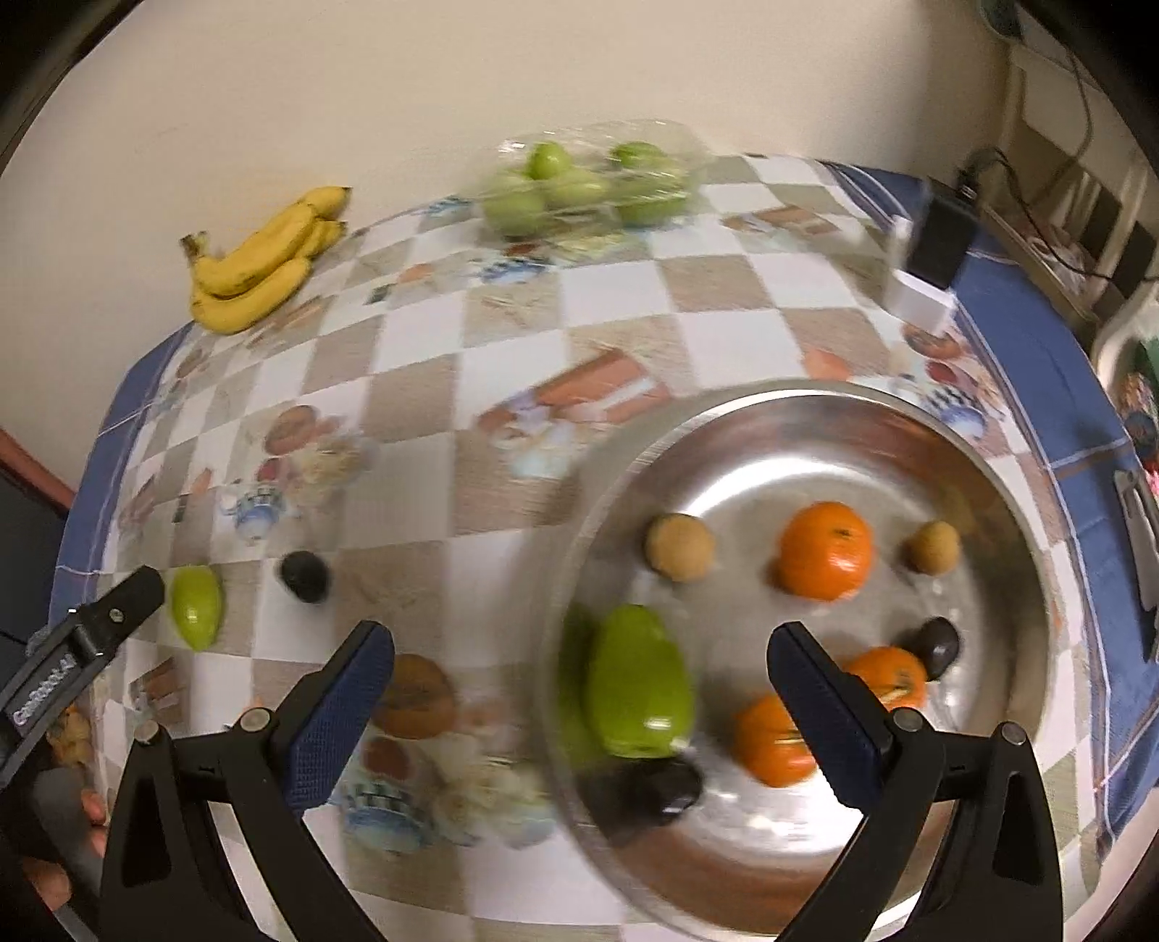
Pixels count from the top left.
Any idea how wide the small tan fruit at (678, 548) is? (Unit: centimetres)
I'd say 2.7cm.
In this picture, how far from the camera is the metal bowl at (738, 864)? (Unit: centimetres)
Roughly 12.2cm.
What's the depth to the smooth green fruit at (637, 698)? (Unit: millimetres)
Roughly 136mm from the viewpoint.
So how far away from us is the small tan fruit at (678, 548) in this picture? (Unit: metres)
Estimated at 0.169m.
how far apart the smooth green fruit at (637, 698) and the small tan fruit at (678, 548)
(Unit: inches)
Around 2.4in.
